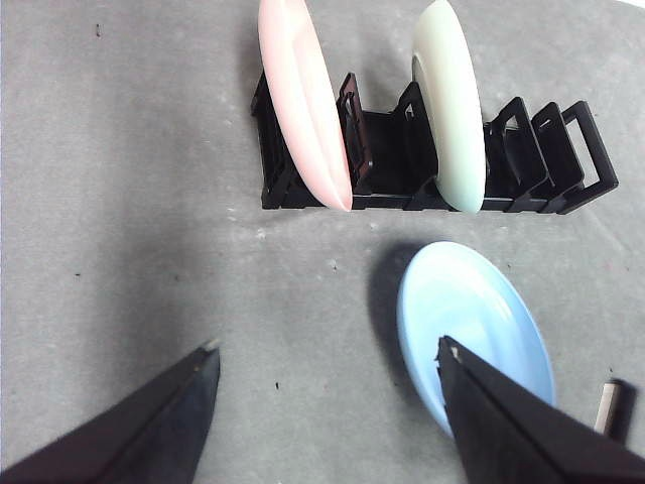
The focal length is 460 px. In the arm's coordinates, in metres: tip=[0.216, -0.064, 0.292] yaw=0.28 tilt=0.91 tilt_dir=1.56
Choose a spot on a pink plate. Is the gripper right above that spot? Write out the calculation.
Pink plate: at (298, 83)
Where the gripper would land: (213, 444)
Gap right in the picture ~ 0.013 m
Gap up in the picture ~ 0.212 m
Picture right, in the arm's axes = (cos(yaw), sin(yaw)) = (cos(0.28), sin(0.28)) = (0.961, 0.276)
Picture up, in the arm's axes = (-sin(yaw), cos(yaw)) = (-0.276, 0.961)
Move = gap right * picture right + gap up * picture up = 0.013 * (0.961, 0.276) + 0.212 * (-0.276, 0.961) = (-0.046, 0.207) m
New position = tip + move = (0.216, -0.064) + (-0.046, 0.207) = (0.170, 0.143) m
Length of the move = sqrt((-0.046)**2 + 0.207**2) = 0.212 m
Lined up (within 0.02 m)? 0.212 >= 0.02, so no
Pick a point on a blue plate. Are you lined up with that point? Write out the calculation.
Blue plate: at (456, 294)
Where the gripper would land: (213, 444)
Gap right in the picture ~ 0.228 m
Gap up in the picture ~ 0.145 m
Picture right, in the arm's axes = (cos(yaw), sin(yaw)) = (cos(0.28), sin(0.28)) = (0.961, 0.276)
Picture up, in the arm's axes = (-sin(yaw), cos(yaw)) = (-0.276, 0.961)
Move = gap right * picture right + gap up * picture up = 0.228 * (0.961, 0.276) + 0.145 * (-0.276, 0.961) = (0.179, 0.202) m
New position = tip + move = (0.216, -0.064) + (0.179, 0.202) = (0.395, 0.138) m
Length of the move = sqrt(0.179**2 + 0.202**2) = 0.270 m
Lined up (within 0.02 m)? 0.270 >= 0.02, so no
